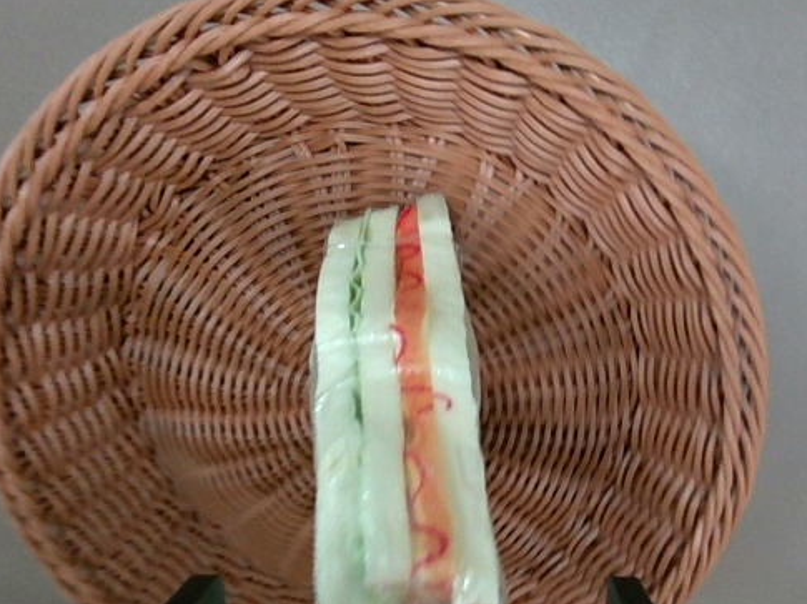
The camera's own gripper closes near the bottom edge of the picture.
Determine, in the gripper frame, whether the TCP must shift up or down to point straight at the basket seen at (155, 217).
Move up.

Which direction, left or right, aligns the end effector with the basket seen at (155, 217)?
It's left for the basket seen at (155, 217).

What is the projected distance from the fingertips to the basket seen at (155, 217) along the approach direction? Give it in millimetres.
I'd say 110 mm.

